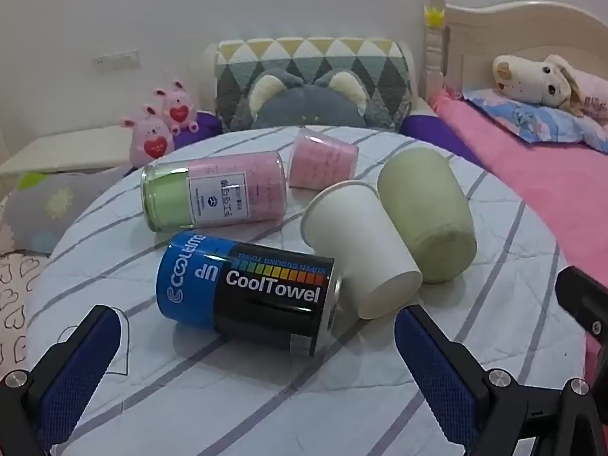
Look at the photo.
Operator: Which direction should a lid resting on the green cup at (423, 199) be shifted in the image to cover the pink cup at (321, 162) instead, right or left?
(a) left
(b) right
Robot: (a)
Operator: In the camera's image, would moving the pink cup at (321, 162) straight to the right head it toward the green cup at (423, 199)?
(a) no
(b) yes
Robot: (b)
